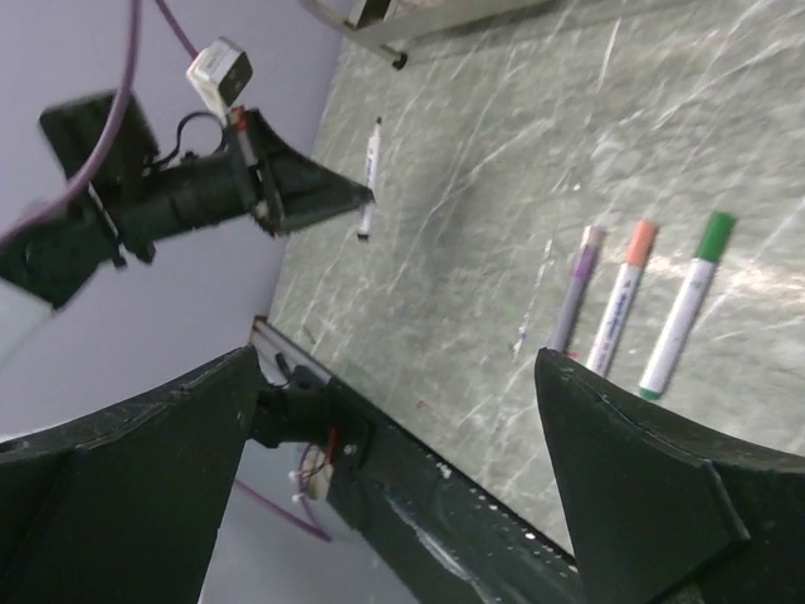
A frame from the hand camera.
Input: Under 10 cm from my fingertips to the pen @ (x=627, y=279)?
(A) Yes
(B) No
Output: B
